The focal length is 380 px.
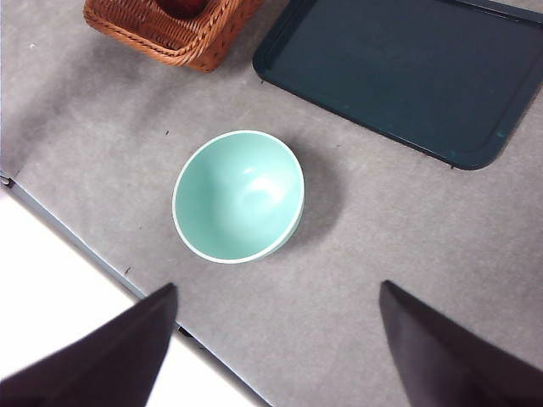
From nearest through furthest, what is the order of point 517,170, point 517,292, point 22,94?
point 517,292 < point 517,170 < point 22,94

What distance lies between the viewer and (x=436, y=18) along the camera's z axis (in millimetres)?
381

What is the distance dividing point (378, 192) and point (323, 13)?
0.715 feet

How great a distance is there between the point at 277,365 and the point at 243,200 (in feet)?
0.504

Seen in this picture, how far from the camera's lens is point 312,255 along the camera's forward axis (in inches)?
13.73

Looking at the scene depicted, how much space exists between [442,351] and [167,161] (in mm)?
387

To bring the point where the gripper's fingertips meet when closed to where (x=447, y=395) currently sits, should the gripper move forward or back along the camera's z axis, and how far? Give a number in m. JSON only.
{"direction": "back", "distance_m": 0.040}

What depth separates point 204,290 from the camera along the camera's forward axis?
36.9cm

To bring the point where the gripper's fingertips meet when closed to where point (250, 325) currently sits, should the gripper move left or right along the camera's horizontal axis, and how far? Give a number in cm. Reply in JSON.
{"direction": "left", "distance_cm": 2.6}

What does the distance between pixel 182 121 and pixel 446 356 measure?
1.327 ft

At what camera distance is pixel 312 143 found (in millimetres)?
383

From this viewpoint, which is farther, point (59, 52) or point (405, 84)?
point (59, 52)

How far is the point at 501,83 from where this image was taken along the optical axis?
13.47 inches

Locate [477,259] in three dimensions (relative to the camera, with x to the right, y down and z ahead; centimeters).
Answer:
(16.0, 4.6, 30.9)

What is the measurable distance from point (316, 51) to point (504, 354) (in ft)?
1.262

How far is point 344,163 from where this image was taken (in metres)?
0.367

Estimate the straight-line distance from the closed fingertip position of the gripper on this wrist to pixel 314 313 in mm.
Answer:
222

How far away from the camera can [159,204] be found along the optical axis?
0.413m

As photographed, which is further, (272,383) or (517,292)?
(272,383)

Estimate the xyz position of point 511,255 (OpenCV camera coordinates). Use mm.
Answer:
(183, 42, 303)

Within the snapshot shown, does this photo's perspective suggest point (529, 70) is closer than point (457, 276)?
No

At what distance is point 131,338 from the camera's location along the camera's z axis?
0.091 meters

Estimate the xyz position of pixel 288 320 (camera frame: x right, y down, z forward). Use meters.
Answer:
(0.009, 0.105, 0.337)

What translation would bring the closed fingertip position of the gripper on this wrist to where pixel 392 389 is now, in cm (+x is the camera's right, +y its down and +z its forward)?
(8.7, 11.6, 17.5)

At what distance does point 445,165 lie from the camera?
338 millimetres

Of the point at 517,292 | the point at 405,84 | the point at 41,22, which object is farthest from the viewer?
the point at 41,22

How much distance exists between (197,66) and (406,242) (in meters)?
0.290
